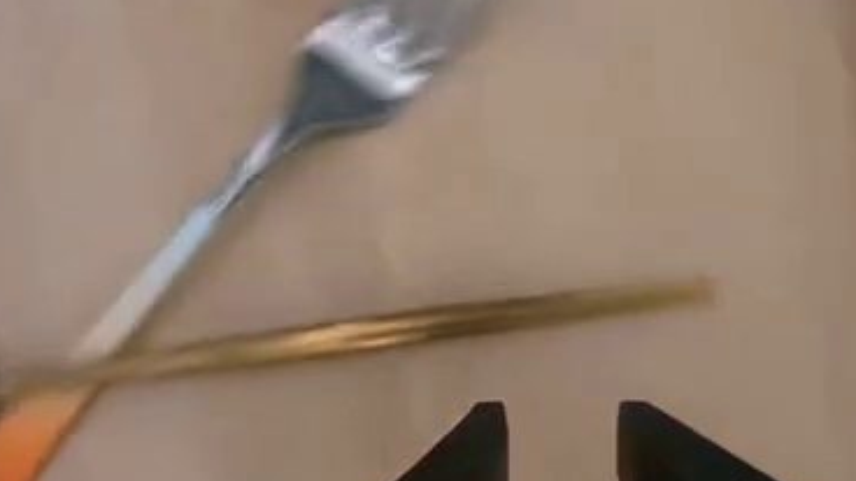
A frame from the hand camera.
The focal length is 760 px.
Operator: Is the gripper to the left of the orange-handled fork located at column 182, row 247 in the image?
Robot: no
Operator: Does the direction the gripper faces take it within 23 millimeters of the gold fork located at column 345, row 333?
Robot: no
Operator: Report the distance the gold fork located at column 345, row 333 lies ahead of the fingertips along the gripper's heading. In mm, please. Answer in a sentence.
Robot: The along-axis distance from the fingertips to the gold fork located at column 345, row 333 works out to 52 millimeters.
Operator: I need the approach-axis distance from the fingertips to the orange-handled fork located at column 182, row 247. In mm, please. Answer in a sentence.
Robot: Moving straight along its axis, the tool tip reaches the level of the orange-handled fork located at column 182, row 247 after 58 millimeters.
